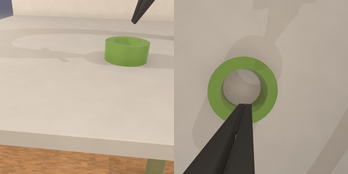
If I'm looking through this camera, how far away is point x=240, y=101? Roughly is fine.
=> 9 inches
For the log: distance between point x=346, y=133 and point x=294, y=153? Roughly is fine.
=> 7 inches
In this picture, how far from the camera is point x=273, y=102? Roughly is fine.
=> 8 inches
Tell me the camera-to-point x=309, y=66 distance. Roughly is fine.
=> 10 inches
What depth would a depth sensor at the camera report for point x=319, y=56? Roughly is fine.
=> 10 inches
